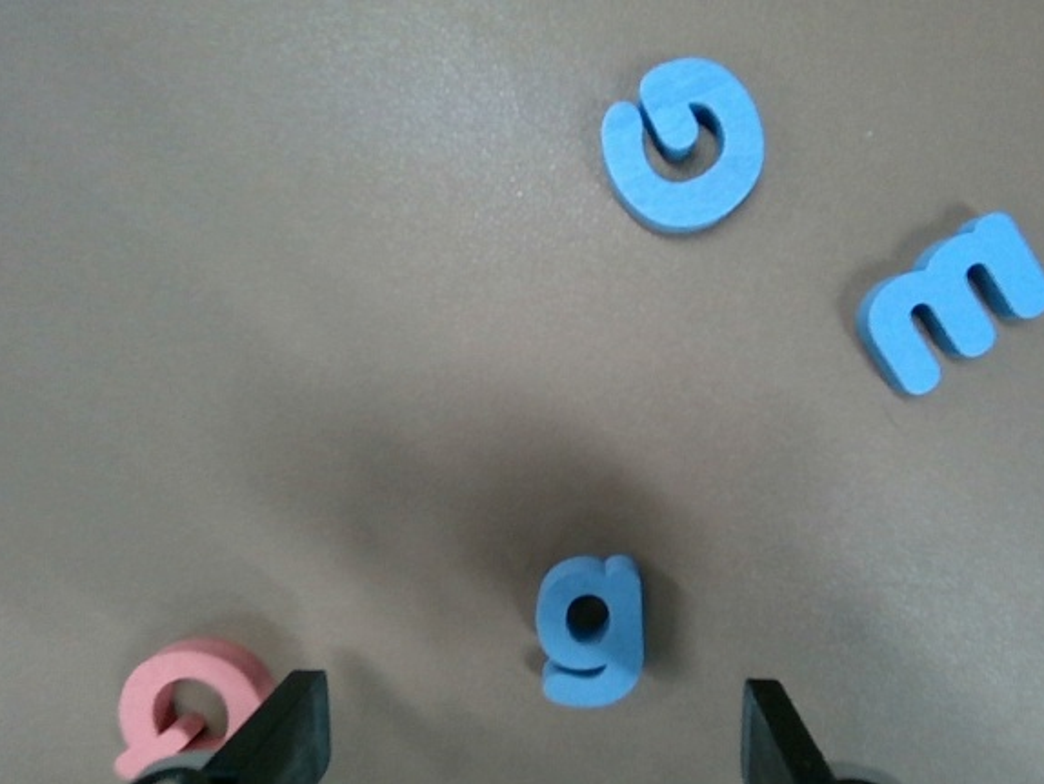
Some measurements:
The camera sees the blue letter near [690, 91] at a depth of 13.9 cm.
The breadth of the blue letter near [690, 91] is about 3.2 cm.
